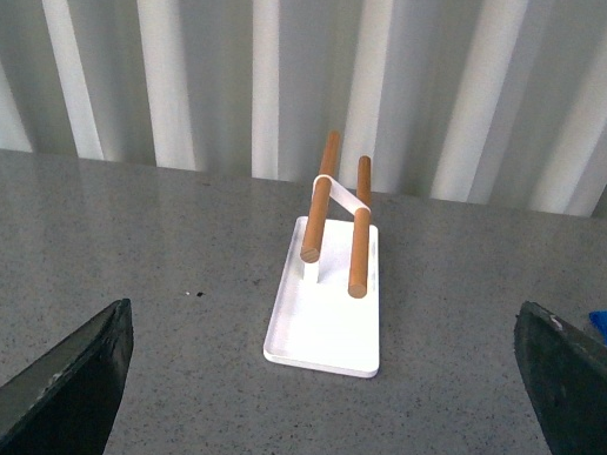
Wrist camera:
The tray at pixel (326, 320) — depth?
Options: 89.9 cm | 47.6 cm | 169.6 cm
47.6 cm
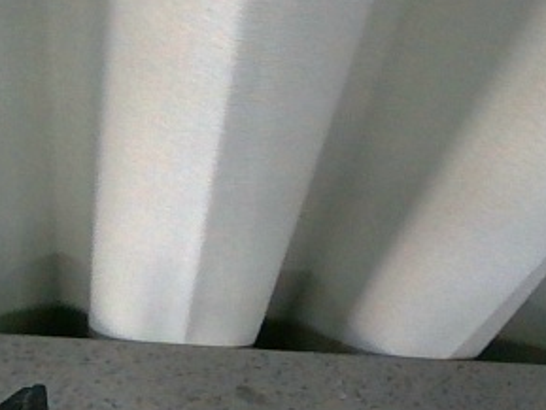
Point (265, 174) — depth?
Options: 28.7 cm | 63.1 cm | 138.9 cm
28.7 cm
